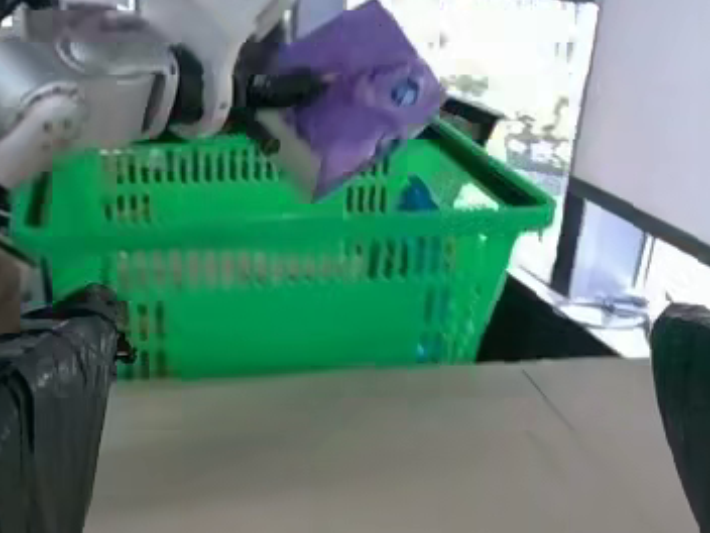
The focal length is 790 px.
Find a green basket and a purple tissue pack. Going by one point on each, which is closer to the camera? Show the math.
Green basket: at (263, 277), depth ≈ 58.4 cm
Purple tissue pack: at (384, 95), depth ≈ 48.1 cm
Compare the depths: 48.1 < 58.4
Answer: purple tissue pack
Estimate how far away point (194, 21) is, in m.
0.426
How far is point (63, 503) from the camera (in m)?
0.080
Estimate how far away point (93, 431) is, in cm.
9.1
